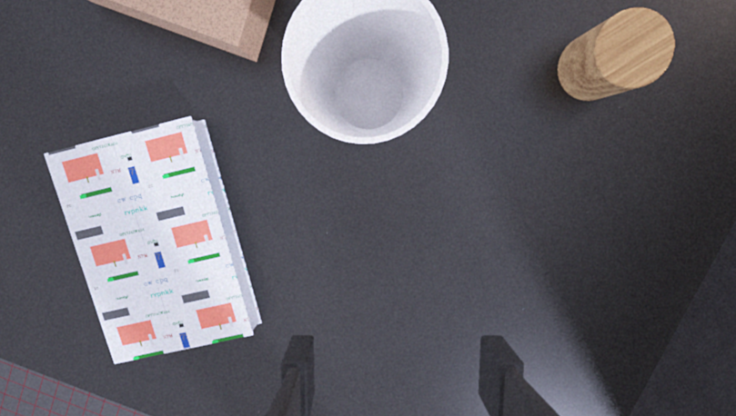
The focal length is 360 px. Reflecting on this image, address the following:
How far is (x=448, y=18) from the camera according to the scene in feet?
0.916

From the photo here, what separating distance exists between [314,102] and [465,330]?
0.225 metres

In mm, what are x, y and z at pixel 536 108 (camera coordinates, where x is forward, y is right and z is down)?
(286, 132, -78)

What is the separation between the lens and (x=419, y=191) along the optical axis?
29.7 cm

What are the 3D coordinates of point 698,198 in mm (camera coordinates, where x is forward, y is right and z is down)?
(292, 263, -8)

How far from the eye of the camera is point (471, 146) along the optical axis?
11.47 inches

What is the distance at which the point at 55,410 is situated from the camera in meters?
1.303

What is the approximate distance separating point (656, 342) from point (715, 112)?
191 millimetres

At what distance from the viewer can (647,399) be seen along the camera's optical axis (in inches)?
20.68

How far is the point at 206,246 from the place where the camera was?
11.18 inches

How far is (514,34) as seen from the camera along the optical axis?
0.918 feet

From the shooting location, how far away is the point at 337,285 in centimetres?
30.9

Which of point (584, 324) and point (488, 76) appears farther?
point (584, 324)

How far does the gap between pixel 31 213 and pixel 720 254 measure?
0.800 metres

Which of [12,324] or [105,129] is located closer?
[105,129]

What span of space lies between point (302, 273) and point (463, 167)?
0.528ft
